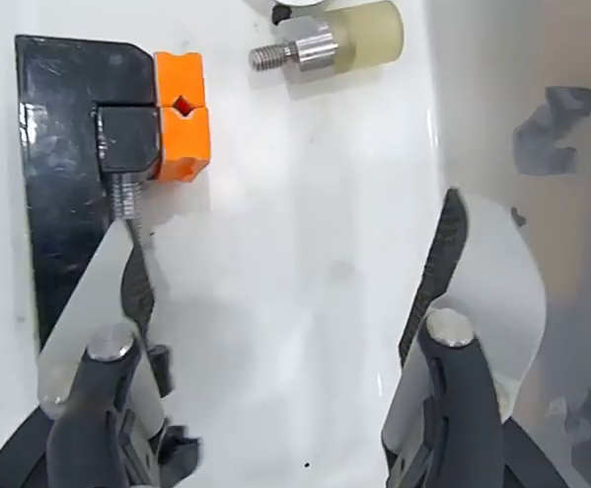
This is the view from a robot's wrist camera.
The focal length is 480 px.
Find a cream-capped metal stud. Give the pixel, then the depth in mm. If it isn't there, say "none".
(338, 40), 178 millimeters
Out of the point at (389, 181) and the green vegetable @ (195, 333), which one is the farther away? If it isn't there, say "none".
none
depth of the threaded screw @ (126, 197)
[mm]
If it isn't there, say "none".
Roughly 151 millimeters
